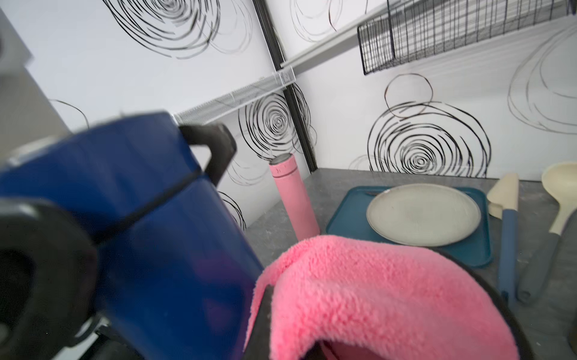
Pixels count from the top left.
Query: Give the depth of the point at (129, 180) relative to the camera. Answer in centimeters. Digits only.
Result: 6.9
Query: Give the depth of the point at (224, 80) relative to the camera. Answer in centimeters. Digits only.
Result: 68.8
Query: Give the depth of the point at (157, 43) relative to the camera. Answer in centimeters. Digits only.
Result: 56.6
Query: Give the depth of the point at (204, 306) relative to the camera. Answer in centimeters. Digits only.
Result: 8.3
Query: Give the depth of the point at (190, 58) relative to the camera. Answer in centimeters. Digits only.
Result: 61.9
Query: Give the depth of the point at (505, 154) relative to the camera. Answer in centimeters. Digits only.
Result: 47.0
